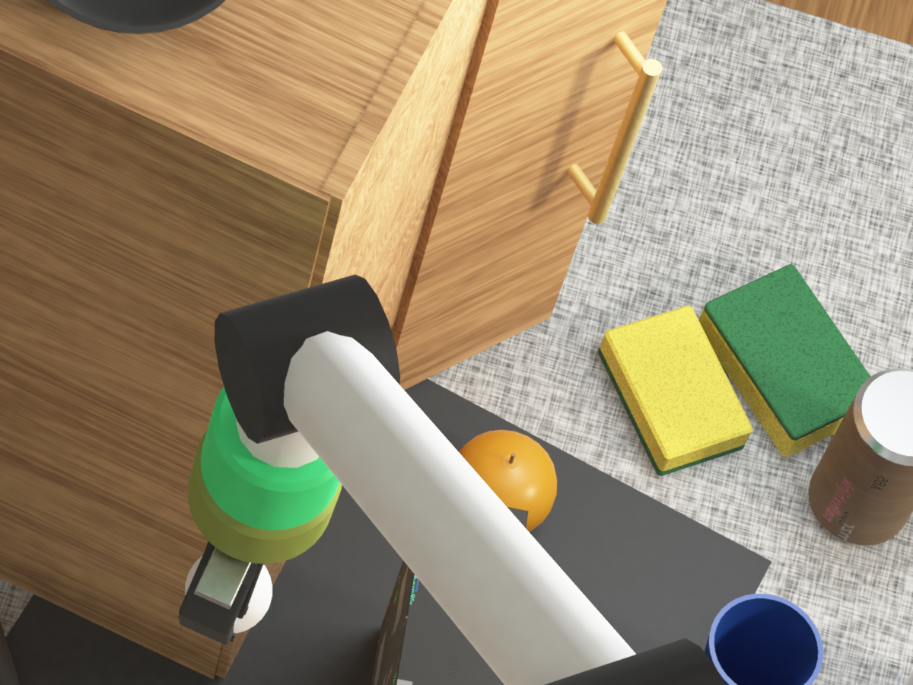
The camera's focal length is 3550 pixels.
**Question:** The spot at pixel (480, 582) — depth? Answer in cm. Answer in a sentence.
**Answer:** Its depth is about 131 centimetres.

**Question:** Depth-wise, which is further back, the spot at pixel (143, 352) or the can @ (869, 464)? Answer in a sentence.
**Answer:** That's the can @ (869, 464).

**Question:** Please tell me whether the spot at pixel (751, 387) or the spot at pixel (83, 374) is farther from the camera. Answer in a sentence.
**Answer:** My answer is the spot at pixel (751, 387).

